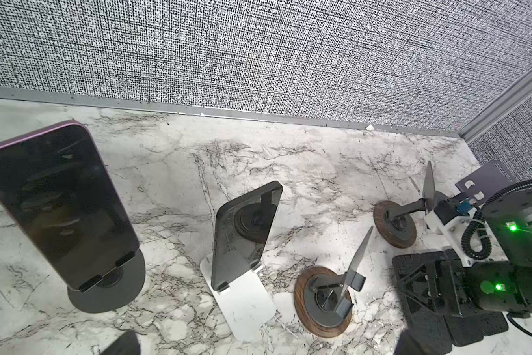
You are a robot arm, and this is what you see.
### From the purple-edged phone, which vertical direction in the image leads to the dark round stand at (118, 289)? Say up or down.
down

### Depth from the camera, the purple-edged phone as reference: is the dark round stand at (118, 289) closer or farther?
farther

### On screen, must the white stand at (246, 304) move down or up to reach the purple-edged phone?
up

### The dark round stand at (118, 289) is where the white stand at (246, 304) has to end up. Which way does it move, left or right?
left

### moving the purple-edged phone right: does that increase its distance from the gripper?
nope

